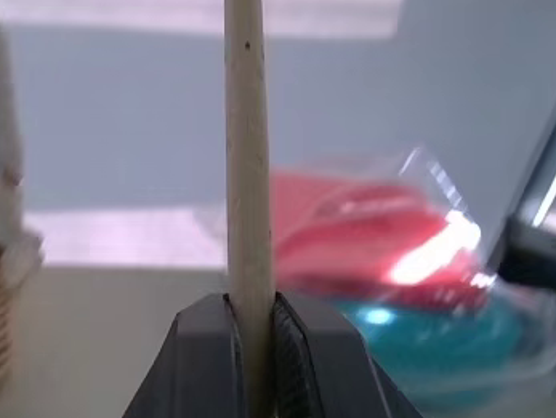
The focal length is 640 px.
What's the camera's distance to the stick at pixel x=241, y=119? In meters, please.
0.102 meters.
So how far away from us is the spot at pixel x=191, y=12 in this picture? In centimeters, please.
69.0 centimeters.
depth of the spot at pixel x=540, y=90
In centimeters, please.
93.4 centimeters.
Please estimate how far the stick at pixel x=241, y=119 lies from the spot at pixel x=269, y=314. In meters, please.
0.031 meters.
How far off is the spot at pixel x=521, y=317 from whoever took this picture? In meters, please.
0.466 meters.
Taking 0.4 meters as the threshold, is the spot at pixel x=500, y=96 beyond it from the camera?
Yes.
